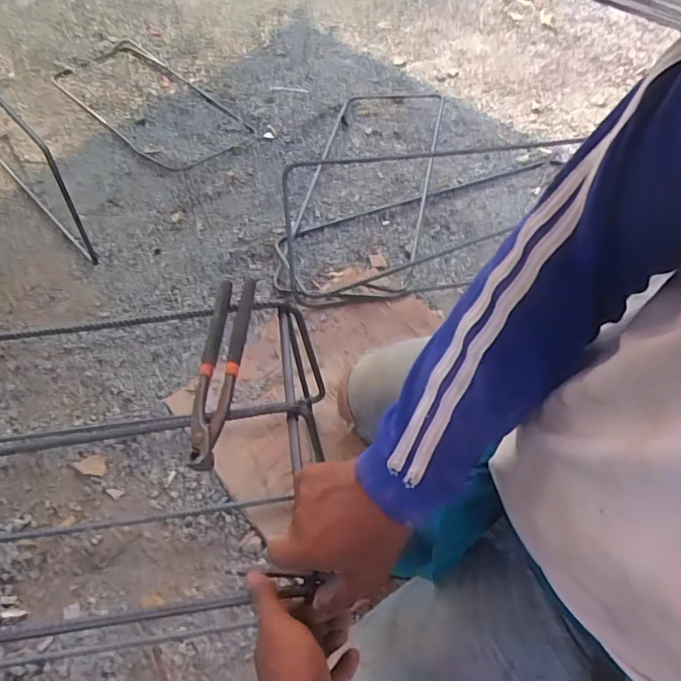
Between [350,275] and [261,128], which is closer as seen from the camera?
[350,275]

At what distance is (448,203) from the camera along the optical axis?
1.150 m

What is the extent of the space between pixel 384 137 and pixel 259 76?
423mm

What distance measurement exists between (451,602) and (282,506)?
1.053ft

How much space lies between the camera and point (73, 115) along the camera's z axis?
1.308 metres

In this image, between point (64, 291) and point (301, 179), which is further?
point (301, 179)

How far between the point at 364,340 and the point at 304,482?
51.4 cm

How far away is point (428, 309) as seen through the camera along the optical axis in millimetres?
962

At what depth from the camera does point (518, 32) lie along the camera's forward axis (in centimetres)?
168.2

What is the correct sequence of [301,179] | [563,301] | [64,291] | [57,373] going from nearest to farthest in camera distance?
[563,301] → [57,373] → [64,291] → [301,179]

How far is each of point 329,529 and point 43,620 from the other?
0.537 meters

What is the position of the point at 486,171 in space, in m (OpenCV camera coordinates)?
(0.347, -0.404, 1.220)

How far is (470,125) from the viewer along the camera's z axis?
1338 mm

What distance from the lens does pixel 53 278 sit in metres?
1.023

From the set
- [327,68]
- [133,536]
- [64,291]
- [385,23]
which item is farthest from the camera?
[385,23]

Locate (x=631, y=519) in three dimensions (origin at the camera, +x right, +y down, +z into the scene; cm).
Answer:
(14.5, 9.0, 25.6)

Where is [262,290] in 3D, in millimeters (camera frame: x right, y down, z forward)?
(-152, -97, 995)

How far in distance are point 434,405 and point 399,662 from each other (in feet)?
0.936

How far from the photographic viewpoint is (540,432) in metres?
0.347

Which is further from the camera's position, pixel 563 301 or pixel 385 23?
pixel 385 23

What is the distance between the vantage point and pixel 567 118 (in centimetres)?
136.1

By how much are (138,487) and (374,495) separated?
1.737 ft

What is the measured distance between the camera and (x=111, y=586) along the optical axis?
70.8cm
